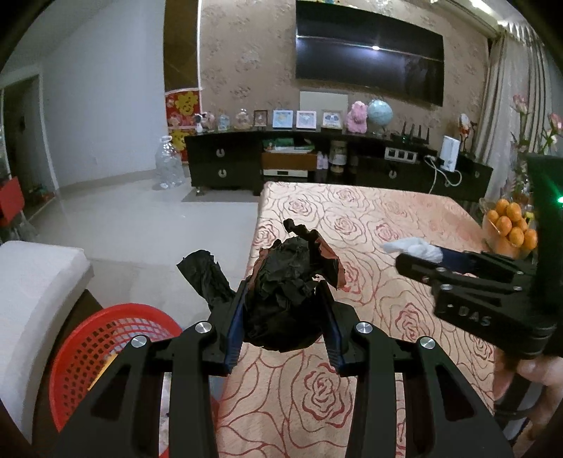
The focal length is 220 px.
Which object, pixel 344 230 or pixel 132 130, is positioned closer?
pixel 344 230

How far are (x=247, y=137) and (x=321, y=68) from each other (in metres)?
0.747

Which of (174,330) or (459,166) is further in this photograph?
(459,166)

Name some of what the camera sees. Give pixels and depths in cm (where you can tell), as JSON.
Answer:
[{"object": "large clear water bottle", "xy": [169, 166]}, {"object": "red mesh basket", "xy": [106, 338]}, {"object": "dark TV cabinet", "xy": [366, 167], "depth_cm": 122.7}, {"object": "tissue", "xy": [412, 247], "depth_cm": 16.2}, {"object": "rose-patterned table", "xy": [369, 218], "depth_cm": 47.2}]

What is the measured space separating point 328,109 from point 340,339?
1.733m

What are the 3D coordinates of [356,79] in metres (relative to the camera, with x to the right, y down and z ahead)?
(0.541, -1.117, 1.212)

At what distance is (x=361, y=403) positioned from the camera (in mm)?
44

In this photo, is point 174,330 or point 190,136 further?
point 190,136

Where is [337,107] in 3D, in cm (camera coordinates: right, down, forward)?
(42.7, -97.3, 143.3)

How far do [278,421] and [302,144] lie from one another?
142.3cm

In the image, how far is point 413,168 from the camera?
3.903 feet

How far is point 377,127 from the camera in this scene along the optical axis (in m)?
1.267

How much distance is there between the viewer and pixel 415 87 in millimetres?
1170

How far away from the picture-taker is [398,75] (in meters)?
1.141

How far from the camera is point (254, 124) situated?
1.256 meters

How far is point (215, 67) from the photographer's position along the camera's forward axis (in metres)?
1.280

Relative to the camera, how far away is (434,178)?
47.23 inches

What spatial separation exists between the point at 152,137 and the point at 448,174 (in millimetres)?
2470
